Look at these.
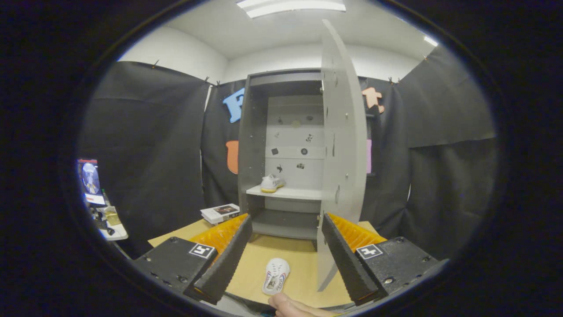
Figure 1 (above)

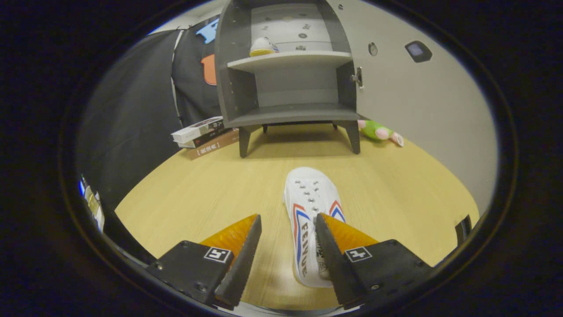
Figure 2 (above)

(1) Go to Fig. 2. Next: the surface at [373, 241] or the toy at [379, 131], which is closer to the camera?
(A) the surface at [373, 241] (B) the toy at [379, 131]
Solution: (A)
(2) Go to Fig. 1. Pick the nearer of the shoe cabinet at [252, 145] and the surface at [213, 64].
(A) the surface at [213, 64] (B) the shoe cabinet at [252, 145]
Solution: (B)
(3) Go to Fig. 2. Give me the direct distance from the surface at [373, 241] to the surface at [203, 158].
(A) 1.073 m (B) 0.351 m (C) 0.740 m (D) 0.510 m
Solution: (D)
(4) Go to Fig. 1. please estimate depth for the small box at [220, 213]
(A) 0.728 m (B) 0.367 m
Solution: (A)
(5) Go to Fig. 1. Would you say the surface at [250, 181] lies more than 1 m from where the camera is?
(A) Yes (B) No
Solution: (B)
